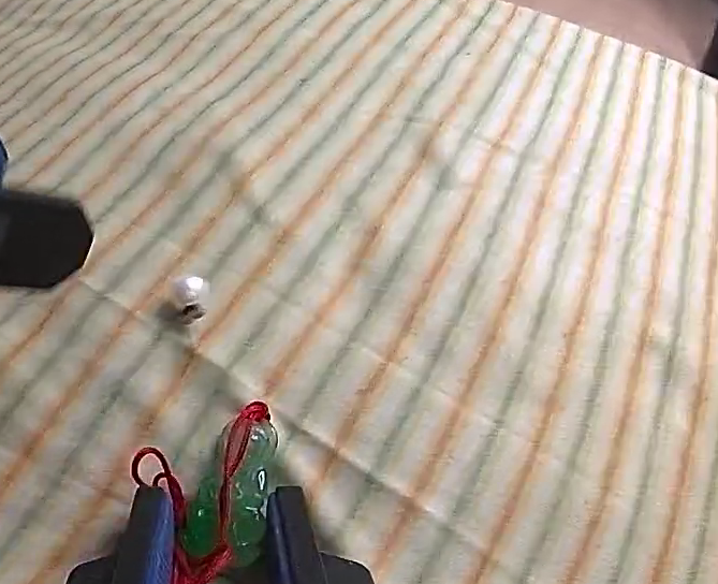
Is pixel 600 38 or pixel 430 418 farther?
pixel 600 38

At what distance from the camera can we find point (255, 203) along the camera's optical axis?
0.17 m

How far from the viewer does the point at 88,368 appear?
0.13m

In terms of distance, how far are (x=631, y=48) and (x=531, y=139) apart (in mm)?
96

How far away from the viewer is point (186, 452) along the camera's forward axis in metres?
0.12

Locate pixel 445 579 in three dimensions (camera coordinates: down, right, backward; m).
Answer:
(0.053, 0.018, -0.116)

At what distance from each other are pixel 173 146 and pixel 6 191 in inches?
3.40

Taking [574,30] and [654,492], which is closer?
[654,492]

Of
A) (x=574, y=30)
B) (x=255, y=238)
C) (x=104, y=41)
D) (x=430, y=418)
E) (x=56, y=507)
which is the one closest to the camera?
(x=56, y=507)

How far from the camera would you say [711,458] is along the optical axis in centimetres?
13.8

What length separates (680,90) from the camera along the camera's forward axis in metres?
0.24

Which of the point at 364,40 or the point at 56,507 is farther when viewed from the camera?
the point at 364,40

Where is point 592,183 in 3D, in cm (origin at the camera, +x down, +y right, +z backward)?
(-3.3, 7.3, -19.2)

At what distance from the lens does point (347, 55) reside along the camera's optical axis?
8.56 inches

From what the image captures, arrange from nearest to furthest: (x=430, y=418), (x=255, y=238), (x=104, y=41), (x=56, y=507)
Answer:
(x=56, y=507) → (x=430, y=418) → (x=255, y=238) → (x=104, y=41)

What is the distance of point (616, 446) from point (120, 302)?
11.8 cm

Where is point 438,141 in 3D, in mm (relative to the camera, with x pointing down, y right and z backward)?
(-45, 25, -193)

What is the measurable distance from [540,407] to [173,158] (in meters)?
0.12

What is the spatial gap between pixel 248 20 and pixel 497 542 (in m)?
0.19

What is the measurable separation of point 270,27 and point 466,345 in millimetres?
142

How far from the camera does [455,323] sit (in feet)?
0.50

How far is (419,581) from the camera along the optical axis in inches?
4.52

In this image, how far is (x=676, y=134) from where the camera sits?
8.53 inches
